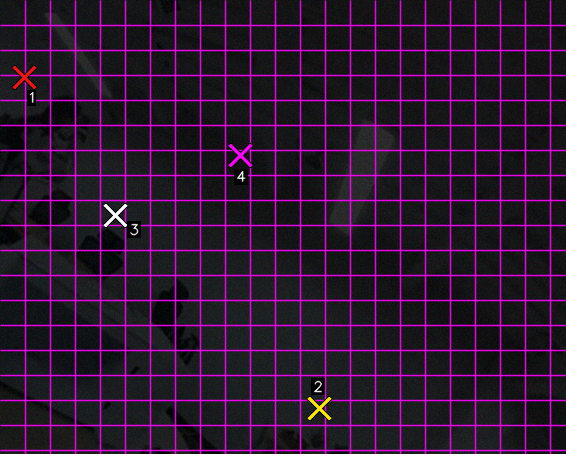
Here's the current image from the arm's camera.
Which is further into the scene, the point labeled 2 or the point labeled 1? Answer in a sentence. Looking at the point labeled 2 and the point labeled 1, the one further back is the point labeled 1.
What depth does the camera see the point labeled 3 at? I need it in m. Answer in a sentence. The distance between the lens and the point labeled 3 is 3.80 m.
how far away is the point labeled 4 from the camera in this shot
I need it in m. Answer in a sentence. The point labeled 4 sits 4.13 m from the camera.
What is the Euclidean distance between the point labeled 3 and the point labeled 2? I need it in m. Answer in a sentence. The distance separating the point labeled 3 and the point labeled 2 is roughly 3.33 m.
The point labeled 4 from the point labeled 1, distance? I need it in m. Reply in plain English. Straight-line distance, the point labeled 4 to the point labeled 1: 2.96 m.
